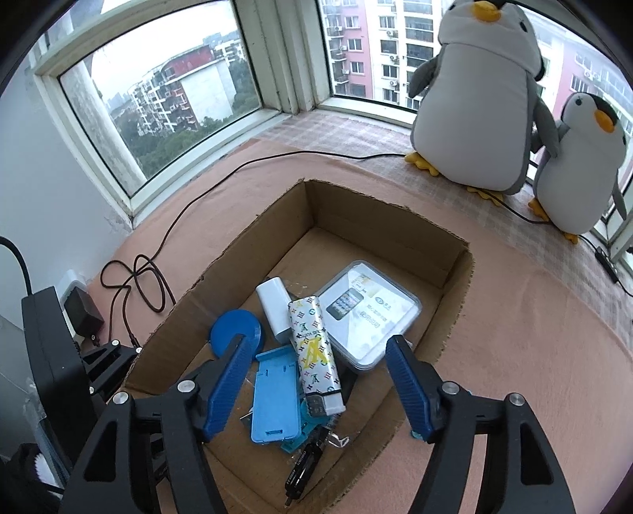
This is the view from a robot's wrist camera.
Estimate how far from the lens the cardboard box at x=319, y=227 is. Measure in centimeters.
around 26.1 cm
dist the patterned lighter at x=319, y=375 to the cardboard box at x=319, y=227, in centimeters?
around 16.4 cm
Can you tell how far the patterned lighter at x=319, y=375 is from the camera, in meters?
around 0.143 m
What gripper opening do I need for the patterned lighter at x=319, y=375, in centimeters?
around 2.3 cm
